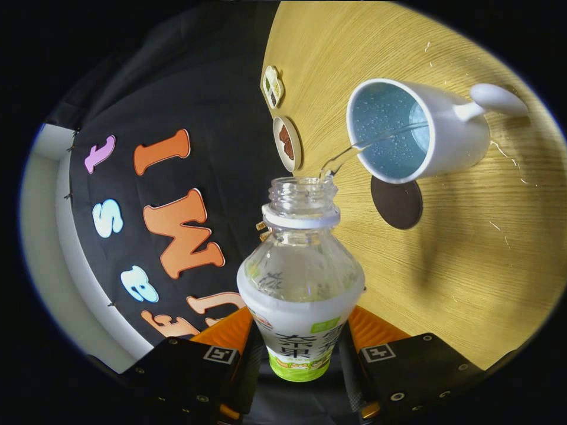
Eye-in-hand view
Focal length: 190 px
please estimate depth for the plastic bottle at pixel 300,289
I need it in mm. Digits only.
74
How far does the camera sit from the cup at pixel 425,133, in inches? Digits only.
5.4
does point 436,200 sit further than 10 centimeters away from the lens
yes
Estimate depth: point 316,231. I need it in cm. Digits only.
8.1
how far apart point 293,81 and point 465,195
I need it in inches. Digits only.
17.0
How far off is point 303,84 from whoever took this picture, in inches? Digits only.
12.6
